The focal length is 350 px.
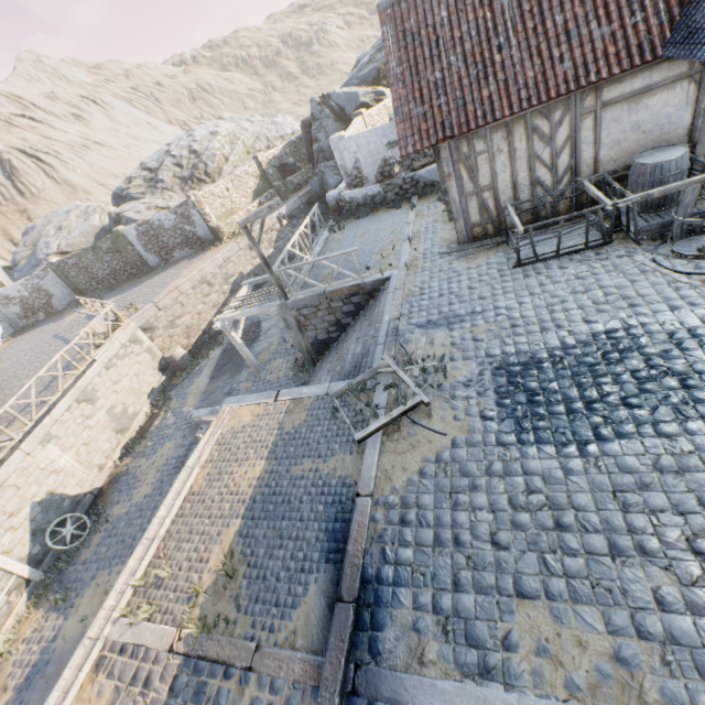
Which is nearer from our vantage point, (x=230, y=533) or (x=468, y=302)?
(x=230, y=533)

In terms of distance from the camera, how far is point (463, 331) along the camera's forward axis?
7699 mm

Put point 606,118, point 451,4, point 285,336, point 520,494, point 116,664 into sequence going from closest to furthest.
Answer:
1. point 520,494
2. point 116,664
3. point 606,118
4. point 451,4
5. point 285,336

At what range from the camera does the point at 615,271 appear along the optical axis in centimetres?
719

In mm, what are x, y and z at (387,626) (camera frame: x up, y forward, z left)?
(-3303, 4254, -419)

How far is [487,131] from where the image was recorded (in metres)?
8.41

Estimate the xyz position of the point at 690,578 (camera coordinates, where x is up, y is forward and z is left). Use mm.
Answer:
(-2300, 3582, -3431)

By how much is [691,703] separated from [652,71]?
33.7 feet

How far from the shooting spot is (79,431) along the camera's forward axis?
13852mm

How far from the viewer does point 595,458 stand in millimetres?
4762

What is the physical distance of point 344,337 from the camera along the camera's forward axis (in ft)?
40.4

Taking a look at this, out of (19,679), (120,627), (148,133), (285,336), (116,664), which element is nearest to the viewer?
(116,664)

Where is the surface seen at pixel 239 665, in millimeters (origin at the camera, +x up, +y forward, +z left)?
(-4029, 4531, 1451)

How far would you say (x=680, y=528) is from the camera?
390cm

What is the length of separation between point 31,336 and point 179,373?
14.2m

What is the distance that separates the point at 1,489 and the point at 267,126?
33680 millimetres

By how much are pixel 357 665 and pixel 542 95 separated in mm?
10778

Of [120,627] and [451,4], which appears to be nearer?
[120,627]

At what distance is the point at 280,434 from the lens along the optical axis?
7.51m

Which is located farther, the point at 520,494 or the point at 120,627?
the point at 120,627

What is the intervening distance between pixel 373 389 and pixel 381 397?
0.42m

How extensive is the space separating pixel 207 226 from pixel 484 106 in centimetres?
1963

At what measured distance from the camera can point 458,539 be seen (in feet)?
15.3
